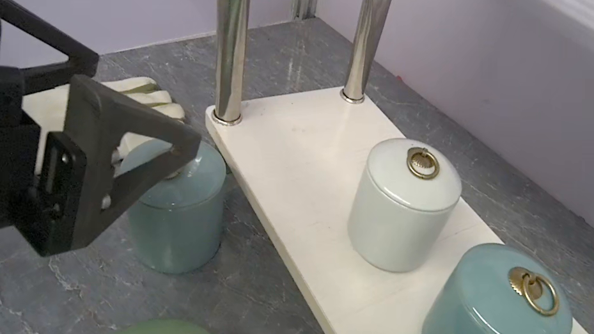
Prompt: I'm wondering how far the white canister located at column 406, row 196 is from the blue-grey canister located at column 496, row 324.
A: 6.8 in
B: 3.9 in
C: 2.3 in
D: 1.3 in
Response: B: 3.9 in

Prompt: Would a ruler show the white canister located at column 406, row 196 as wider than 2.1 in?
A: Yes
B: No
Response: A: Yes

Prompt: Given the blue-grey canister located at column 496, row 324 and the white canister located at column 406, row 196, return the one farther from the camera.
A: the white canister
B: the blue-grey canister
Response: A: the white canister

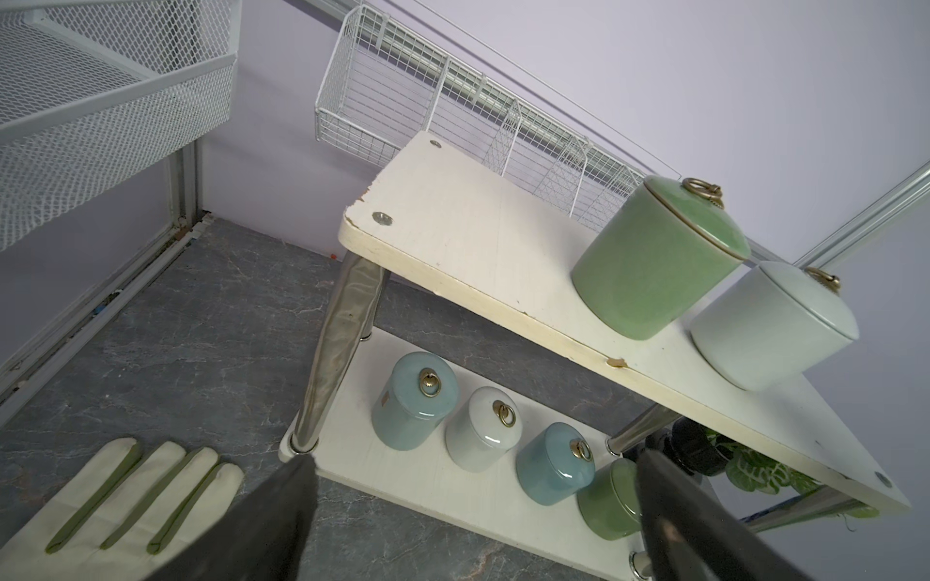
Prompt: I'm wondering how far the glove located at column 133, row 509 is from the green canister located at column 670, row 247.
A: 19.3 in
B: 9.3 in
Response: A: 19.3 in

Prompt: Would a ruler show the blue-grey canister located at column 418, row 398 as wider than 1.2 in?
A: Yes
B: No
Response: A: Yes

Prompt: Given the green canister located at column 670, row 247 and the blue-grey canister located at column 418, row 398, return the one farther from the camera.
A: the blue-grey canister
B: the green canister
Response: A: the blue-grey canister

